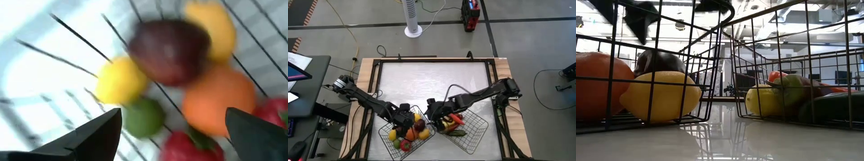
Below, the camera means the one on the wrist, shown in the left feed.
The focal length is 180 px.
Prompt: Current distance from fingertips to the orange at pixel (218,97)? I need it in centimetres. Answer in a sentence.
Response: From the end effector fingertips to the orange at pixel (218,97) it is 8.7 centimeters.

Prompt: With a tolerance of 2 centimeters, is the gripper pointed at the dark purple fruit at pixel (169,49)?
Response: no

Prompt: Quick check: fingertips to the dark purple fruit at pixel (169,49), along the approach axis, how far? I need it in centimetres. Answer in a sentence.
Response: Only counting the approach direction, the dark purple fruit at pixel (169,49) is forward of the fingertip plane by 5.9 centimeters.

